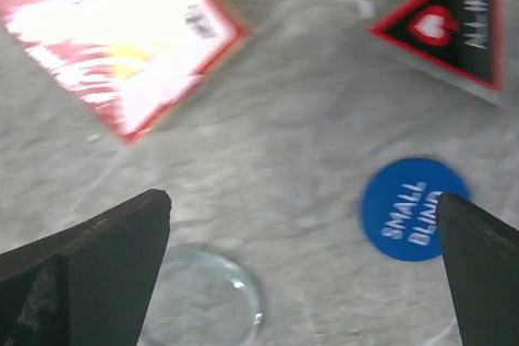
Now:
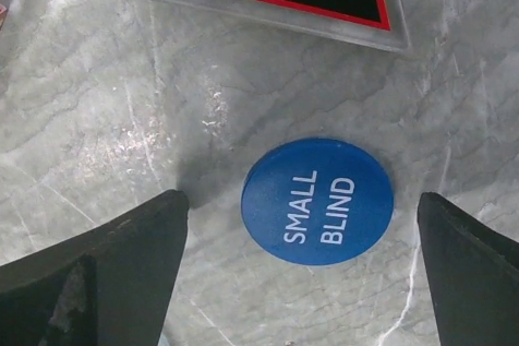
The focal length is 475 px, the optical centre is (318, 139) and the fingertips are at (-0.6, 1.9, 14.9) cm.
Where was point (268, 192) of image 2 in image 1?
[381, 192]
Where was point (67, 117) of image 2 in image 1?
[263, 108]
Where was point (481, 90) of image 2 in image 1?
out of view
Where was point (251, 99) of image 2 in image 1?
[391, 122]
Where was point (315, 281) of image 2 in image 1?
[393, 276]
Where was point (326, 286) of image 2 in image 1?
[400, 283]
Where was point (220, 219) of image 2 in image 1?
[340, 208]
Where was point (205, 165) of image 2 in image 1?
[343, 163]
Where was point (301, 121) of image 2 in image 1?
[420, 145]
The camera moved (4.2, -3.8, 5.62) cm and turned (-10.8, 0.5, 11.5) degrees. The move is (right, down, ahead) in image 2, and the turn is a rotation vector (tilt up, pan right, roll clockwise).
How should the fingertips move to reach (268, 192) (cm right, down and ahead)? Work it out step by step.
Match in image 1: (381, 192)
Lens distortion: small
With the camera's turn undone = (381, 192) rotated by (10.8, -0.5, -11.5) degrees = (377, 90)
Disparity in x = 377 - 268 = 109 px
Pixels from centre = 377 - 318 = 59 px
Depth = (focal length · move right - pixels from centre · move ahead) / disparity = (475 · 4.2 - 59 · 5.62) / 109 = (1995 - 331.58) / 109 = 1663.42 / 109 = 15.3 cm
Right of the camera = (x - centre x) · depth / focal length = (268 - 318) · 15.3 / 475 = -1.6 cm
Down from the camera = (y - centre y) · depth / focal length = (192 - 139) · 15.3 / 475 = 1.7 cm
Offset = (right, down, depth) - fingertips = (-1.6, 1.7, 15.3) - (-0.6, 1.9, 14.9) = (-1.0, -0.2, 0.4) cm
Between the fingers? yes
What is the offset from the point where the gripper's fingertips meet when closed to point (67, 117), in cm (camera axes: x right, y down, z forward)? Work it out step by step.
Match in image 1: (263, 108)
Lens distortion: small
With the camera's turn undone = (263, 108) rotated by (10.8, -0.5, -11.5) degrees = (243, 29)
Disparity in x = 243 - 67 = 176 px
Pixels from centre = 243 - 318 = -75 px
Depth = (focal length · move right - pixels from centre · move ahead) / disparity = (475 · 4.2 - (-75) · 5.62) / 176 = (1995 - (-421.5)) / 176 = 2416.5 / 176 = 13.7 cm
Right of the camera = (x - centre x) · depth / focal length = (67 - 318) · 13.7 / 475 = -7.2 cm
Down from the camera = (y - centre y) · depth / focal length = (117 - 139) · 13.7 / 475 = -0.6 cm
Offset = (right, down, depth) - fingertips = (-7.2, -0.6, 13.7) - (-0.6, 1.9, 14.9) = (-6.6, -2.5, -1.2) cm
Between the fingers? no
